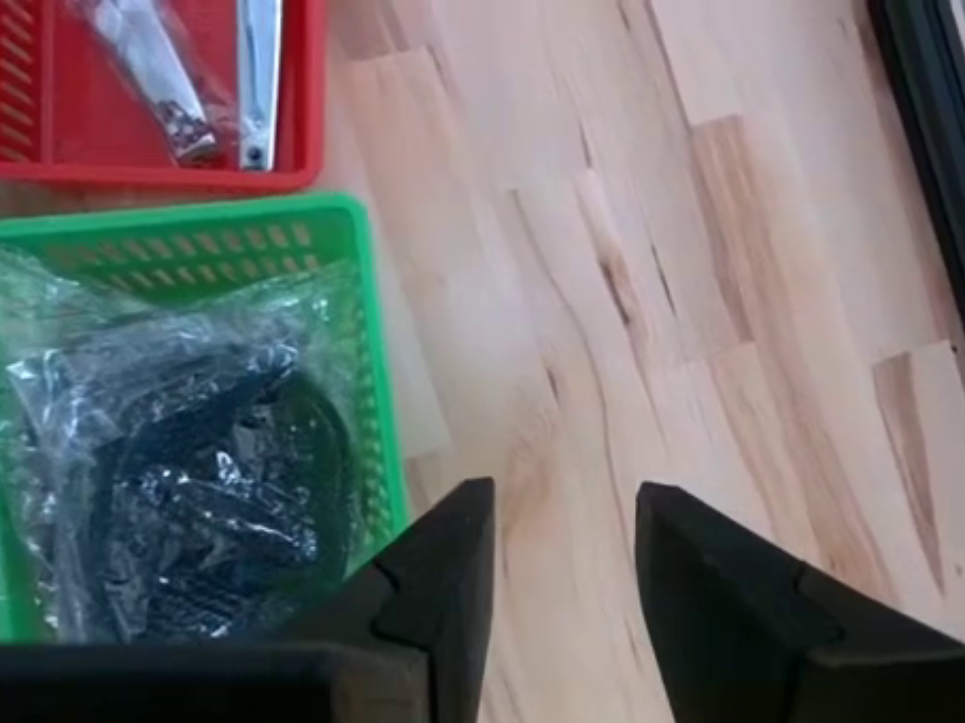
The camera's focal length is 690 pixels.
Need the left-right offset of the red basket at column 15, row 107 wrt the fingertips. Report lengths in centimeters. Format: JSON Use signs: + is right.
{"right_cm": -17.1}

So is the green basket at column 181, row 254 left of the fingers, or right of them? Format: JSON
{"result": "left"}

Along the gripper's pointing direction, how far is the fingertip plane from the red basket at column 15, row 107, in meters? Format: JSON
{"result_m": 0.148}

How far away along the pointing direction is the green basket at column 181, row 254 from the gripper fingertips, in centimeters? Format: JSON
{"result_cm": 11.0}

